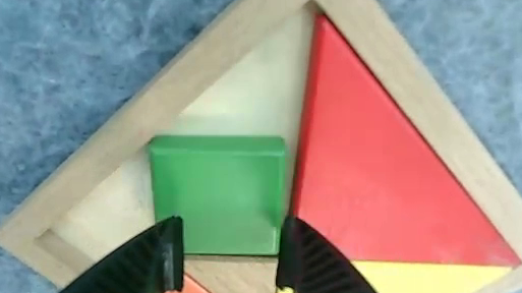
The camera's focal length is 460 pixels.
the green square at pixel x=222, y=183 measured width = 4 cm
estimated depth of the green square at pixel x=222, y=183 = 12 cm
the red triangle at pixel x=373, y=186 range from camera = 12 cm
